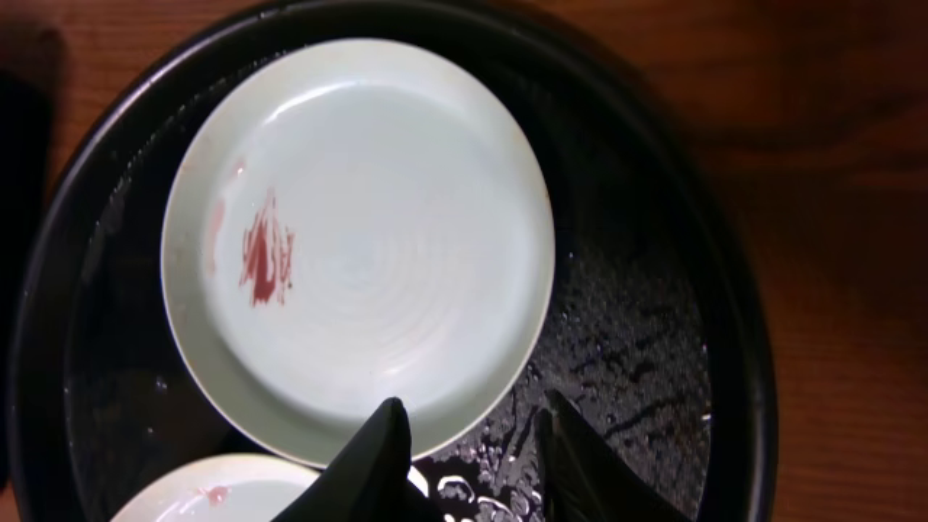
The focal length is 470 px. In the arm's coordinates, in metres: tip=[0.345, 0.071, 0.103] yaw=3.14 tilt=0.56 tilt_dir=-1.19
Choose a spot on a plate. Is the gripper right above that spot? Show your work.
Plate: pixel (358, 237)
Going straight down, the gripper lands at: (514, 368)
Error right in the picture ≈ -0.074 m
Error up in the picture ≈ 0.056 m
Picture right, in the arm's axes = (cos(yaw), sin(yaw)) = (cos(3.14), sin(3.14)) = (-1.000, 0.002)
Picture up, in the arm's axes = (-sin(yaw), cos(yaw)) = (-0.002, -1.000)
Move = error right · picture right + error up · picture up = -0.074 · (-1.000, 0.002) + 0.056 · (-0.002, -1.000) = (0.074, -0.056) m
Target = tip + move = (0.345, 0.071) + (0.074, -0.056) = (0.419, 0.015) m
Length of the move = √(0.074² + (-0.056)²) = 0.093 m
Lined up (within 0.02 m)? 0.093 ≥ 0.02, so no
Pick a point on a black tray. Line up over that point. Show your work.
Black tray: pixel (113, 419)
Going straight down, the gripper lands at: (514, 368)
Error right in the picture ≈ -0.215 m
Error up in the picture ≈ -0.038 m
Picture right, in the arm's axes = (cos(yaw), sin(yaw)) = (cos(3.14), sin(3.14)) = (-1.000, 0.002)
Picture up, in the arm's axes = (-sin(yaw), cos(yaw)) = (-0.002, -1.000)
Move = error right · picture right + error up · picture up = -0.215 · (-1.000, 0.002) + (-0.038) · (-0.002, -1.000) = (0.215, 0.038) m
Target = tip + move = (0.345, 0.071) + (0.215, 0.038) = (0.560, 0.109) m
Length of the move = √(0.215² + 0.038²) = 0.218 m
Lined up already (within 0.02 m)? 0.218 ≥ 0.02, so no
